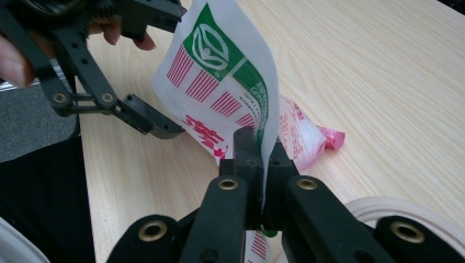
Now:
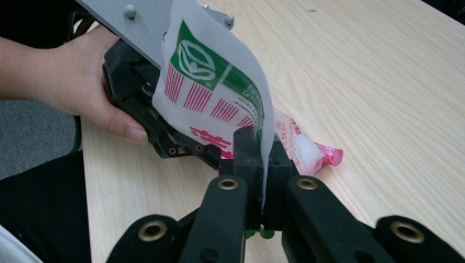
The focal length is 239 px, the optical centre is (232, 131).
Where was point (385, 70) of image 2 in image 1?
[386, 53]
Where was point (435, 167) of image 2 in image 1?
[441, 144]
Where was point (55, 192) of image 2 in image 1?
[50, 178]
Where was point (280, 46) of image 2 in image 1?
[281, 30]
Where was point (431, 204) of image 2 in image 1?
[439, 179]
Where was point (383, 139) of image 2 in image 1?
[388, 118]
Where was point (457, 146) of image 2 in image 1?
[461, 124]
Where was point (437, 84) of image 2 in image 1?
[437, 67]
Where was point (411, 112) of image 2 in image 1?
[414, 92]
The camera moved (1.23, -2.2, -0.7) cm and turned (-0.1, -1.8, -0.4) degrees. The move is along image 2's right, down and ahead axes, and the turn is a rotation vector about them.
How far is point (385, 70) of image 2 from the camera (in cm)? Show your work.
Same point in image 1: (386, 53)
Lens distortion: small
With the camera's turn undone = (386, 53) rotated by (0.1, 1.8, 0.4) degrees = (398, 52)
Parallax in y = 52 - 70 = -18 px
Pixels from centre = 52 - 131 = -79 px
Depth = (focal length * move down - pixels from centre * move ahead) / parallax = (239 * (-2.2) - (-79) * (-0.7)) / (-18) = (-525.8 - 55.3) / (-18) = -581.1 / (-18) = 32.3 cm
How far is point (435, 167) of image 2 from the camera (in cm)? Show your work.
Same point in image 1: (441, 144)
Lens distortion: small
With the camera's turn undone = (441, 144) rotated by (0.1, 1.8, 0.4) degrees = (455, 145)
Parallax in y = 145 - 167 = -22 px
Pixels from centre = 145 - 131 = 14 px
Depth = (focal length * move down - pixels from centre * move ahead) / parallax = (239 * (-2.2) - 14 * (-0.7)) / (-22) = (-525.8 - (-9.8)) / (-22) = -516 / (-22) = 23.5 cm
